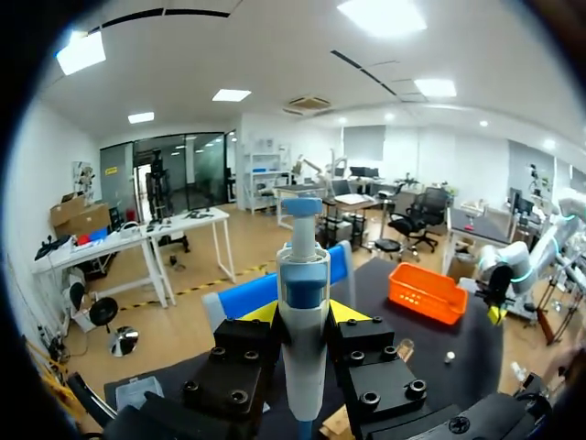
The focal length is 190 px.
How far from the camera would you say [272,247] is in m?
2.83

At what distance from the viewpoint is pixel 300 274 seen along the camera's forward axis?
85mm

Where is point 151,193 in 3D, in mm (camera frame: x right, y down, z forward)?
(-2206, -521, 2173)

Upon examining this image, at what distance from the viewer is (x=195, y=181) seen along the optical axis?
491.0cm

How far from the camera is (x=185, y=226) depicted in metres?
1.42

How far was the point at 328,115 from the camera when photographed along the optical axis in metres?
4.17

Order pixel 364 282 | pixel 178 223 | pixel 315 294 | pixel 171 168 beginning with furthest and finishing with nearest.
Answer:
pixel 171 168, pixel 178 223, pixel 364 282, pixel 315 294

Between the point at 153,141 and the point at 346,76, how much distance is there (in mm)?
4987

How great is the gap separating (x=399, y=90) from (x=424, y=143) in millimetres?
2229

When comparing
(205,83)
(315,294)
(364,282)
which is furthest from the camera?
(205,83)

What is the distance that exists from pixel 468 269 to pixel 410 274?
1789 mm

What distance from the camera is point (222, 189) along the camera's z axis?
5.52m

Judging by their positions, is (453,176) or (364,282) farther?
(453,176)

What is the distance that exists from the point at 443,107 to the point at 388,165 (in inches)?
108.93

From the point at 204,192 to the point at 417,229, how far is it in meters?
5.41

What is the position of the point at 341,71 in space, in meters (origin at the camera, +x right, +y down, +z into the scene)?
(0.547, -2.262, 2.076)

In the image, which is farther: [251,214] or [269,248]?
[251,214]

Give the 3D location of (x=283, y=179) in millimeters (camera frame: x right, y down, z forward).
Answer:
(-522, -1348, 5081)

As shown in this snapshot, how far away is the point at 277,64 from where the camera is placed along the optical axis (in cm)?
189.6

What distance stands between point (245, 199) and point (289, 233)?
207.3cm

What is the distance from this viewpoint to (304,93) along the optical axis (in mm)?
3027

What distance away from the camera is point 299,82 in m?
2.55

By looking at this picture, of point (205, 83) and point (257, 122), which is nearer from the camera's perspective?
point (205, 83)
